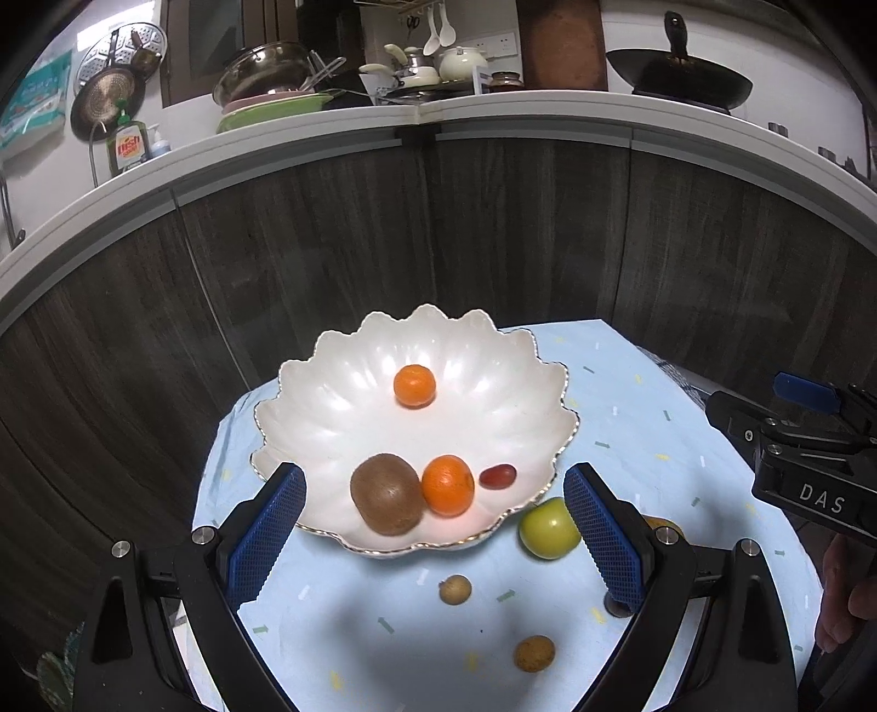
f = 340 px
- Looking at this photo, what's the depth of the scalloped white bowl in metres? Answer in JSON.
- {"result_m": 0.339}
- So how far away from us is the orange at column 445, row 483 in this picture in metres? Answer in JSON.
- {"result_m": 0.236}
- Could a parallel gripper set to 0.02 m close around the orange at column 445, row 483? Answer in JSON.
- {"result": false}
